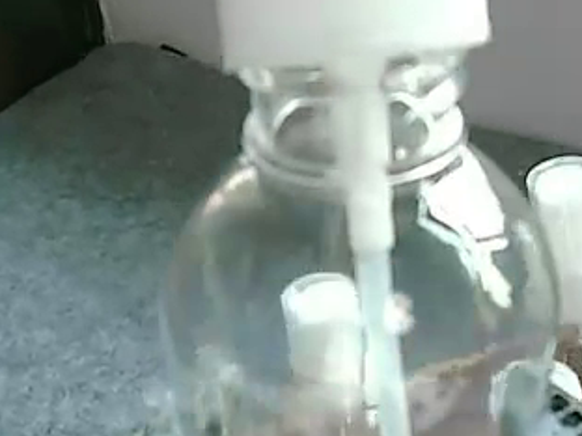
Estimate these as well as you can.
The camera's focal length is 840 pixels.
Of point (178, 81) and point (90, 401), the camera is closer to point (90, 401).
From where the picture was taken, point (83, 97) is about 58 centimetres away.
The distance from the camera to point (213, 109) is 55 centimetres.
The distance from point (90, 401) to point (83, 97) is 27 centimetres.
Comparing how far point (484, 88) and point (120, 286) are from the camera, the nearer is point (120, 286).
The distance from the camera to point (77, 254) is 45 centimetres.
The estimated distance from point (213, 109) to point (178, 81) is 5 centimetres.
